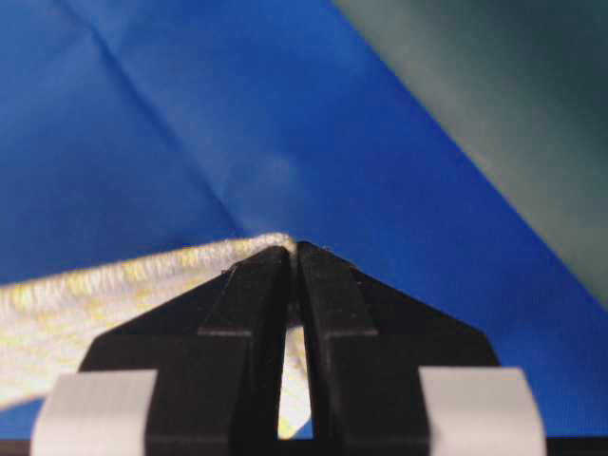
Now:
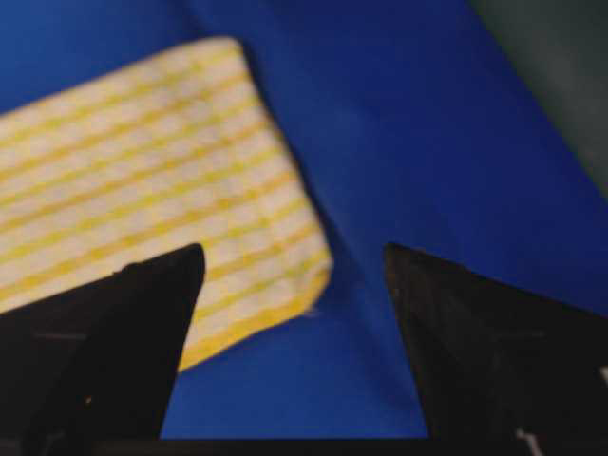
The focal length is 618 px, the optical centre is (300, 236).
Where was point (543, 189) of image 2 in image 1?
[444, 192]
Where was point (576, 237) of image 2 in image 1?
[476, 230]
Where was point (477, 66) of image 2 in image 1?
[377, 94]
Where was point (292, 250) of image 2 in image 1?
hidden
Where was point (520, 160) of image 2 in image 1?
[421, 170]
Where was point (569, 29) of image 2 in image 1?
[448, 52]
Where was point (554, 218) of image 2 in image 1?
[456, 216]
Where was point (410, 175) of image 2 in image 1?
[328, 198]
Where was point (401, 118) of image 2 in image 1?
[315, 150]
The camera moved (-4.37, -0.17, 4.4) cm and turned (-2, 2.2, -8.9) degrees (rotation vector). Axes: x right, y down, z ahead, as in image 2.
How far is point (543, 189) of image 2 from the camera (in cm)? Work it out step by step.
Same point in image 1: (444, 192)
Lens distortion: small
Without the rotation = (444, 192) rotated by (2, -2.2, 8.9) degrees = (426, 192)
Parallax in x = 426 - 543 = -117 px
Pixels from centre = 426 - 300 = 126 px
Depth = (focal length * move right - pixels from centre * move ahead) / parallax = (618 * (-4.37) - 126 * 4.4) / (-117) = (-2700.66 - 554.4) / (-117) = -3255.06 / (-117) = 27.8 cm
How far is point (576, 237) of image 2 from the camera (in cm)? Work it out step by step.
Same point in image 1: (476, 230)
Lens distortion: small
Without the rotation = (476, 230) rotated by (2, -2.2, 8.9) degrees = (451, 234)
Parallax in x = 451 - 576 = -125 px
Pixels from centre = 451 - 300 = 151 px
Depth = (focal length * move right - pixels from centre * move ahead) / parallax = (618 * (-4.37) - 151 * 4.4) / (-125) = (-2700.66 - 664.4) / (-125) = -3365.06 / (-125) = 26.9 cm
